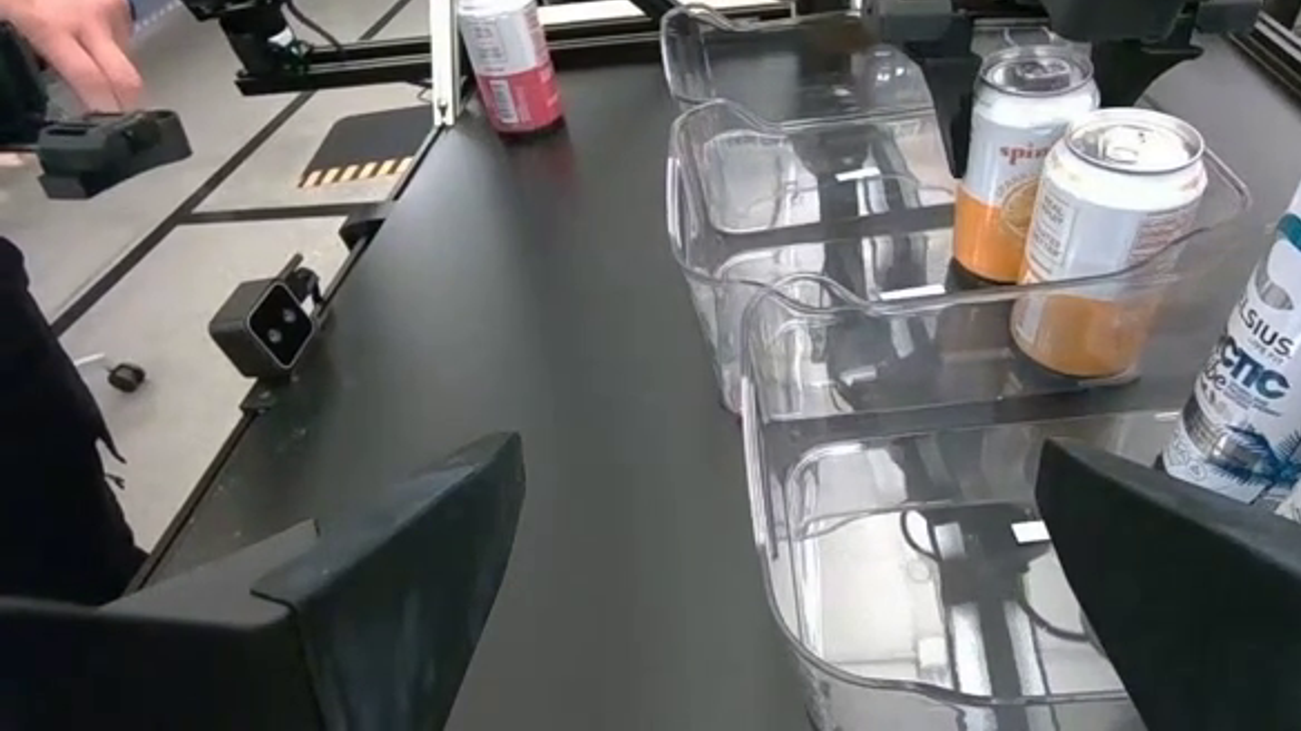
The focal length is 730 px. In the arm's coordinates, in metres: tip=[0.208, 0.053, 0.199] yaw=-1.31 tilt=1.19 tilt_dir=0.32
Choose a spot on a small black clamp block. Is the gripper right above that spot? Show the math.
Small black clamp block: at (263, 326)
Where the gripper would land: below the picture
Error right in the picture ~ -0.308 m
Error up in the picture ~ 0.250 m
Picture right, in the arm's axes = (cos(yaw), sin(yaw)) = (cos(-1.31), sin(-1.31)) = (0.258, -0.966)
Picture up, in the arm's axes = (-sin(yaw), cos(yaw)) = (0.966, 0.258)
Move = error right * picture right + error up * picture up = -0.308 * (0.258, -0.966) + 0.250 * (0.966, 0.258) = (0.162, 0.362) m
New position = tip + move = (0.208, 0.053) + (0.162, 0.362) = (0.370, 0.415) m
Distance to move = sqrt(0.162**2 + 0.362**2) = 0.397 m
Lined up (within 0.02 m)? 0.397 >= 0.02, so no
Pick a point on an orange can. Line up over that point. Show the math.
Orange can: at (1037, 92)
Where the gripper would land: below the picture
Error right in the picture ~ 0.135 m
Error up in the picture ~ 0.273 m
Picture right, in the arm's axes = (cos(yaw), sin(yaw)) = (cos(-1.31), sin(-1.31)) = (0.258, -0.966)
Picture up, in the arm's axes = (-sin(yaw), cos(yaw)) = (0.966, 0.258)
Move = error right * picture right + error up * picture up = 0.135 * (0.258, -0.966) + 0.273 * (0.966, 0.258) = (0.299, -0.060) m
New position = tip + move = (0.208, 0.053) + (0.299, -0.060) = (0.507, -0.007) m
Distance to move = sqrt(0.299**2 + (-0.060)**2) = 0.305 m
Lined up before moving (within 0.02 m)? 0.305 >= 0.02, so no
